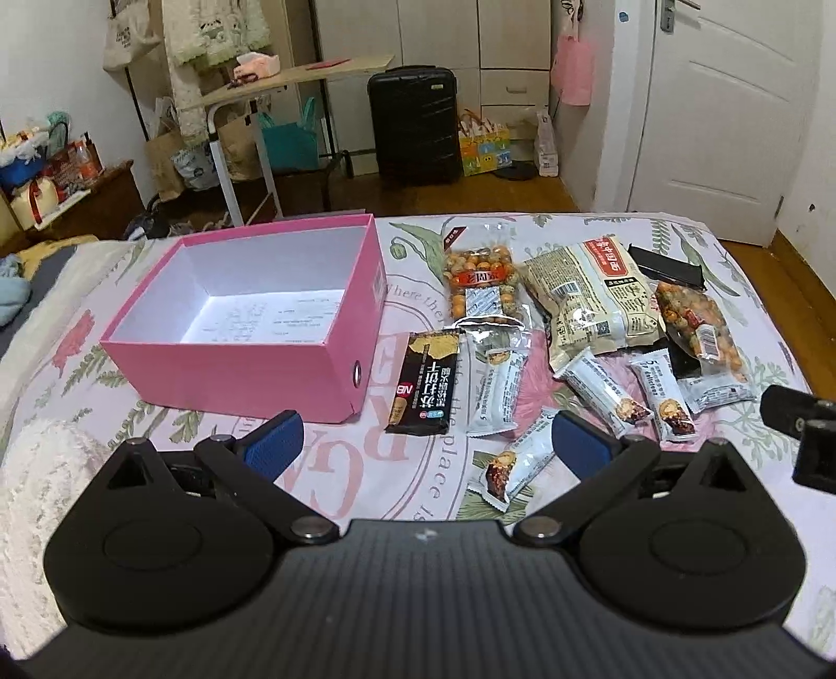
Question: To tow the dark flat wrapper farther from the black biscuit bar, which way should the robot drag it, right or left?
Answer: right

Question: If the arms must not cross, with one working from the image's left and the other from its right, which object goes to the left arm, the large cream noodle packet at pixel column 596, row 298 or the black biscuit bar?
Answer: the black biscuit bar

Question: If the dark flat wrapper were dragged vertically to the bottom of the photo, would the bottom-left quarter contain it?
Answer: no

